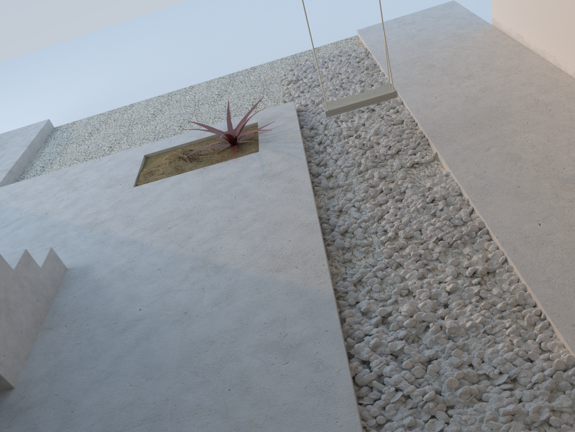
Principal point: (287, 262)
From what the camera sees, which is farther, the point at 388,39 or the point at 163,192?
the point at 388,39

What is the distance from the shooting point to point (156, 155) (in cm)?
425

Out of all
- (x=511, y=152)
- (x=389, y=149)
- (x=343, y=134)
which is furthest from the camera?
(x=343, y=134)

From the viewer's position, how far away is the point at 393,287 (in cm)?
244

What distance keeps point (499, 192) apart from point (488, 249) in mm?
427

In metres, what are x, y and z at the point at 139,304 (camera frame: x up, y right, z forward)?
(-0.22, -0.81, 2.70)

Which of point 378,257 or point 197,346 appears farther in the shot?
point 378,257

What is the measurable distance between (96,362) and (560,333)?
208 centimetres

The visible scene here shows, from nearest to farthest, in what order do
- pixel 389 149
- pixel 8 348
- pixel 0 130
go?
pixel 8 348, pixel 389 149, pixel 0 130

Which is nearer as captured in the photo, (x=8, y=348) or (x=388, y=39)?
(x=8, y=348)

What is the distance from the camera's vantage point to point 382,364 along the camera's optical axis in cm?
203

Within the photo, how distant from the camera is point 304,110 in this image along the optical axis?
4281 millimetres

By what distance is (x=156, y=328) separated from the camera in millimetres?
2509

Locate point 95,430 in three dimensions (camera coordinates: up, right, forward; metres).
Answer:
(-0.71, -0.82, 2.12)

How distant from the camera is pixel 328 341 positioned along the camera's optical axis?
84.4 inches

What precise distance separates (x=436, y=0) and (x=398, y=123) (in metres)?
5.37

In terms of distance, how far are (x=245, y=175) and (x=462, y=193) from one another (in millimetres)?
1474

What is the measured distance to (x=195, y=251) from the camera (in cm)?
294

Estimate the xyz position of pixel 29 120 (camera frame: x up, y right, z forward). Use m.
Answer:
(2.55, -4.62, 8.88)

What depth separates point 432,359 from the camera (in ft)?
6.74

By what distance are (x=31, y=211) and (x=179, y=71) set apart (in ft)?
18.1

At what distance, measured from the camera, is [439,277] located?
2372 millimetres

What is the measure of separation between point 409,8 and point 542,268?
6.99m
